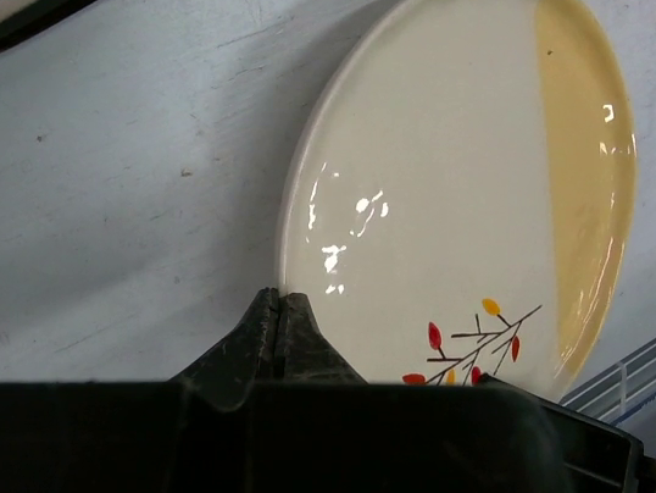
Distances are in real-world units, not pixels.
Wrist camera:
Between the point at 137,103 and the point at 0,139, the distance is 0.043 m.
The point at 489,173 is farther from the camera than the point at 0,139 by 0.073 m.
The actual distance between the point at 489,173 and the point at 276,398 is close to 0.200 m.
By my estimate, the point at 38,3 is 0.119 m from the camera.
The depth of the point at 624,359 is 0.369 m.
